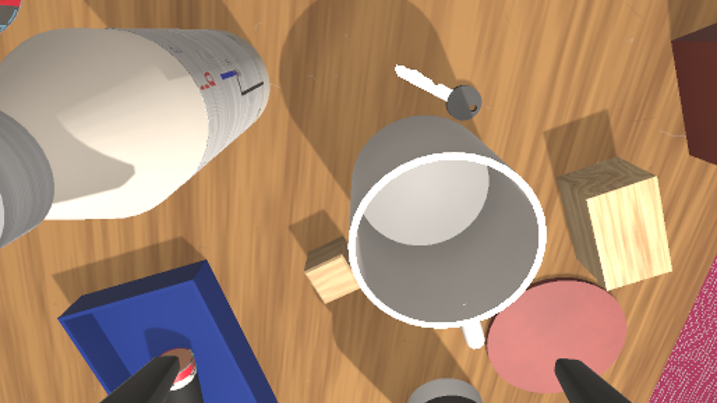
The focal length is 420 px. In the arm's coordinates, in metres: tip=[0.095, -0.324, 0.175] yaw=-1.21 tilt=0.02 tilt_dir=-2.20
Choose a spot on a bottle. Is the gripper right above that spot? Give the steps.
Bottle: pixel (76, 134)
Going straight down, the gripper lands at: (362, 199)
Offset right in the picture: about -0.064 m
Offset up in the picture: about 0.045 m
Picture right, in the arm's axes = (cos(yaw), sin(yaw)) = (cos(-1.21), sin(-1.21)) = (0.353, -0.936)
Picture up, in the arm's axes = (-sin(yaw), cos(yaw)) = (0.936, 0.353)
Move = offset right * picture right + offset up * picture up = -0.064 * (0.353, -0.936) + 0.045 * (0.936, 0.353) = (0.020, 0.076) m
New position = tip + move = (0.095, -0.324) + (0.020, 0.076) = (0.115, -0.248) m
Length of the move = sqrt(0.020^2 + 0.076^2) = 0.079 m
Lined up (within 0.02 m)? 0.079 >= 0.02, so no
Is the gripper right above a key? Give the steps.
Key: pixel (454, 96)
Going straight down, the gripper lands at: (362, 199)
Offset right in the picture: about 0.051 m
Offset up in the picture: about 0.031 m
Picture right, in the arm's axes = (cos(yaw), sin(yaw)) = (cos(-1.21), sin(-1.21)) = (0.353, -0.936)
Picture up, in the arm's axes = (-sin(yaw), cos(yaw)) = (0.936, 0.353)
Move = offset right * picture right + offset up * picture up = 0.051 * (0.353, -0.936) + 0.031 * (0.936, 0.353) = (0.047, -0.037) m
New position = tip + move = (0.095, -0.324) + (0.047, -0.037) = (0.142, -0.361) m
Length of the move = sqrt(0.047^2 + (-0.037)^2) = 0.060 m
Lined up (within 0.02 m)? 0.060 >= 0.02, so no
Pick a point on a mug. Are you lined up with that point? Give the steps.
Mug: pixel (441, 226)
Going straight down, the gripper lands at: (362, 199)
Offset right in the picture: about 0.048 m
Offset up in the picture: about -0.048 m
Picture right, in the arm's axes = (cos(yaw), sin(yaw)) = (cos(-1.21), sin(-1.21)) = (0.353, -0.936)
Picture up, in the arm's axes = (-sin(yaw), cos(yaw)) = (0.936, 0.353)
Move = offset right * picture right + offset up * picture up = 0.048 * (0.353, -0.936) + (-0.048) * (0.936, 0.353) = (-0.028, -0.062) m
New position = tip + move = (0.095, -0.324) + (-0.028, -0.062) = (0.067, -0.386) m
Length of the move = sqrt((-0.028)^2 + (-0.062)^2) = 0.068 m
Lined up (within 0.02 m)? 0.068 >= 0.02, so no
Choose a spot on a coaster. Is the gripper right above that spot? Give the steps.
Coaster: pixel (555, 332)
Going straight down, the gripper lands at: (362, 199)
Offset right in the picture: about 0.129 m
Offset up in the picture: about -0.128 m
Picture right, in the arm's axes = (cos(yaw), sin(yaw)) = (cos(-1.21), sin(-1.21)) = (0.353, -0.936)
Picture up, in the arm's axes = (-sin(yaw), cos(yaw)) = (0.936, 0.353)
Move = offset right * picture right + offset up * picture up = 0.129 * (0.353, -0.936) + (-0.128) * (0.936, 0.353) = (-0.074, -0.166) m
New position = tip + move = (0.095, -0.324) + (-0.074, -0.166) = (0.021, -0.490) m
Length of the move = sqrt((-0.074)^2 + (-0.166)^2) = 0.182 m
Lined up (within 0.02 m)? 0.182 >= 0.02, so no
